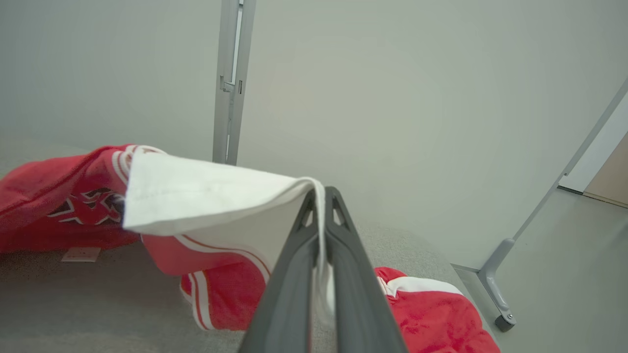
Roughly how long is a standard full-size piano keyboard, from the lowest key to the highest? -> A full 88-key piano keyboard is about 1.2 metres long.
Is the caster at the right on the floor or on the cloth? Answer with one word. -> Floor
Tell me the distance between the spot at 156,76 and the spot at 221,302. Give it in centimeters. -> 68.3
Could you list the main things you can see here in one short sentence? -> I can see a red and white garment, a gripper, pale partition panels with metal posts, a caster wheel and the floor.
I'd like to know which is nearer the camera: the spot at 287,21 or the spot at 574,238. -> spot at 287,21
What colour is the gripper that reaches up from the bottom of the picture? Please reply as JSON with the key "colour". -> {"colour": "grey"}
The spot at 94,65 and the wall at 417,97: distance? Give it in centimeters. -> 87.9
